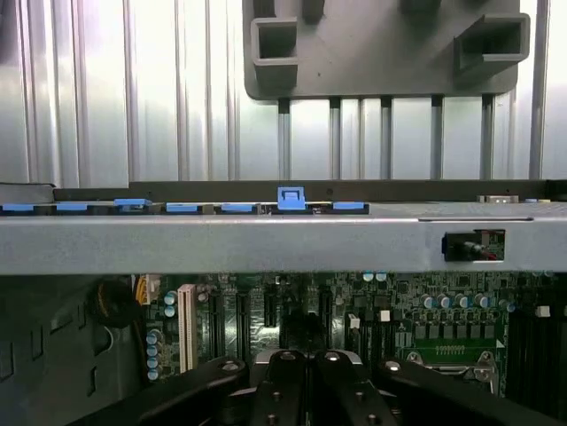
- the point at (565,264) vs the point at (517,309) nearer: The point at (565,264)
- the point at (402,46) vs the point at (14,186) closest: The point at (14,186)
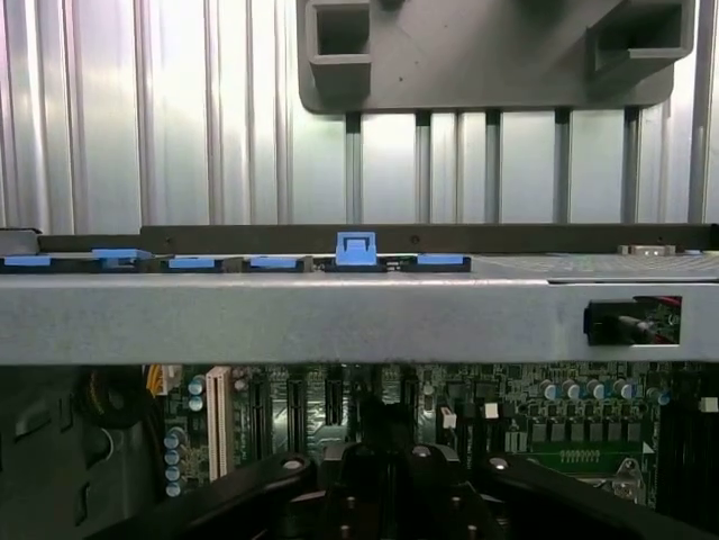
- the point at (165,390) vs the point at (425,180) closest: The point at (165,390)
